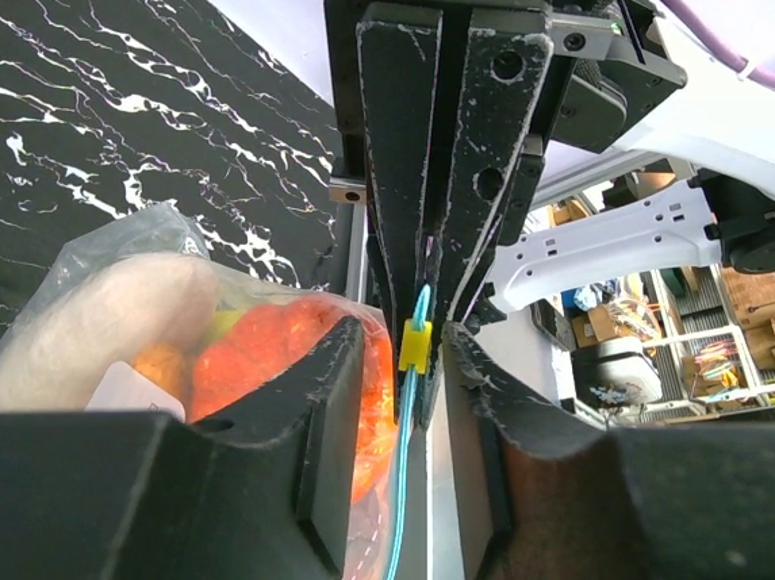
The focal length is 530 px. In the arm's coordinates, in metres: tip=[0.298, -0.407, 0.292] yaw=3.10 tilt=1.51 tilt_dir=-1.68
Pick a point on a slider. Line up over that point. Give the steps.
Slider: pixel (413, 346)
Going straight down, the gripper lands at: (28, 469)
Error right in the image ≈ 0.009 m
Error up in the image ≈ -0.001 m
Image right, in the arm's axes = (cos(yaw), sin(yaw)) = (cos(3.10), sin(3.10)) = (-0.999, 0.042)
Image up, in the arm's axes = (-sin(yaw), cos(yaw)) = (-0.042, -0.999)
Move = error right · image right + error up · image up = 0.009 · (-0.999, 0.042) + (-0.001) · (-0.042, -0.999) = (-0.009, 0.001) m
Goal = tip + move = (0.298, -0.407) + (-0.009, 0.001) = (0.289, -0.406) m
Distance to move = √((-0.009)² + 0.001²) = 0.009 m
Lined up to begin with (within 0.02 m)? 0.009 < 0.02, so yes
